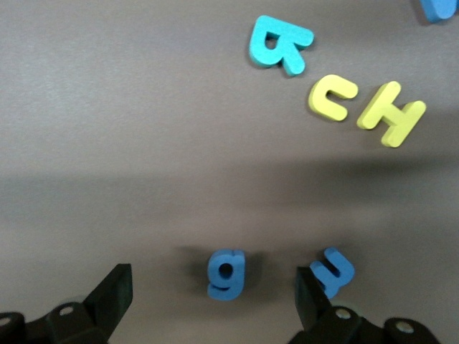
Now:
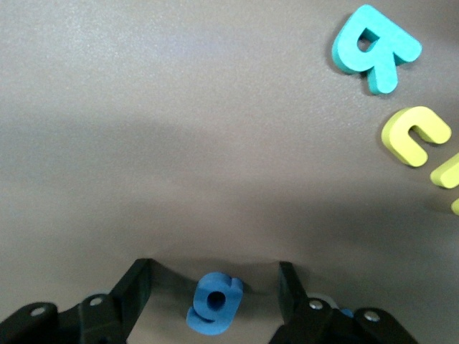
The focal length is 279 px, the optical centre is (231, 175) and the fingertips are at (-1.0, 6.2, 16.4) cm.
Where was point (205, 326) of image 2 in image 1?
[223, 294]
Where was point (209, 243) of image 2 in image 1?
[208, 228]
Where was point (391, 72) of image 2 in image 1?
[297, 57]
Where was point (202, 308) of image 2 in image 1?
[217, 280]
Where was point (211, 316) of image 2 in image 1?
[226, 284]
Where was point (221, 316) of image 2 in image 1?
[234, 283]
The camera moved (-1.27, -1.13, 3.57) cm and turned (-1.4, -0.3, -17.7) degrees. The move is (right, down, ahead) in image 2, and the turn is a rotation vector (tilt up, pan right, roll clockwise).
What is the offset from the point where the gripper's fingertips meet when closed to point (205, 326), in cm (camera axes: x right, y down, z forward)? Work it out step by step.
In image 1: (223, 294)
Lens distortion: small
With the camera's turn undone = (223, 294) rotated by (1.4, 0.3, 17.7) degrees = (190, 278)
Disparity in y = 278 - 326 = -48 px
Pixels from centre = 278 - 175 = 103 px
Depth = (focal length × move down - pixels from centre × move ahead) / disparity = (279 × (-1.13) - 103 × 3.57) / (-48) = (-315.27 - 367.71) / (-48) = -682.98 / (-48) = 14.2 cm
Right of the camera = (x - centre x) × depth / focal length = (205 - 231) × 14.2 / 279 = -1.3 cm
Down from the camera = (y - centre y) × depth / focal length = (326 - 175) × 14.2 / 279 = 7.7 cm
Offset = (right, down, depth) - fingertips = (-1.3, 7.7, 14.2) - (-1.0, 6.2, 16.4) = (-0.3, 1.5, -2.2) cm
Between the fingers? maybe
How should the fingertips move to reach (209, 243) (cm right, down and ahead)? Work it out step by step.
In image 1: (208, 228)
Lens distortion: small
With the camera's turn undone = (208, 228) rotated by (1.4, 0.3, 17.7) degrees = (196, 212)
Disparity in y = 212 - 243 = -31 px
Pixels from centre = 212 - 175 = 37 px
Depth = (focal length × move down - pixels from centre × move ahead) / disparity = (279 × (-1.13) - 37 × 3.57) / (-31) = (-315.27 - 132.09) / (-31) = -447.36 / (-31) = 14.4 cm
Right of the camera = (x - centre x) × depth / focal length = (209 - 231) × 14.4 / 279 = -1.1 cm
Down from the camera = (y - centre y) × depth / focal length = (243 - 175) × 14.4 / 279 = 3.5 cm
Offset = (right, down, depth) - fingertips = (-1.1, 3.5, 14.4) - (-1.0, 6.2, 16.4) = (-0.1, -2.7, -2.0) cm
Between the fingers? no
